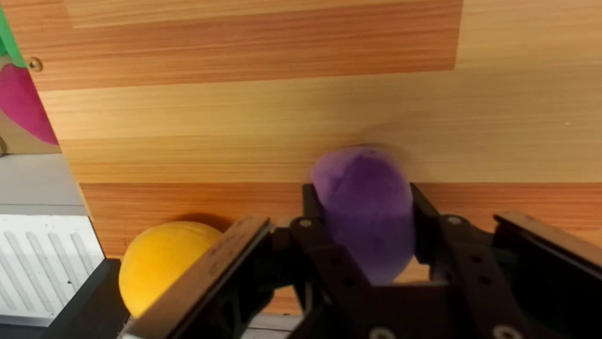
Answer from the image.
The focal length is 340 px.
1. Give me the depth of the surface at (183,265). [inches] Answer in JSON.
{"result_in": 7.2}
2. Tell me how far into the scene the surface at (367,305) sits, measured from the camera. [inches] Answer in JSON.
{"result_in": 3.1}
3. Which lies at the greater depth: the surface at (314,147) or the surface at (376,255)? Answer in JSON.
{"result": "surface at (314,147)"}
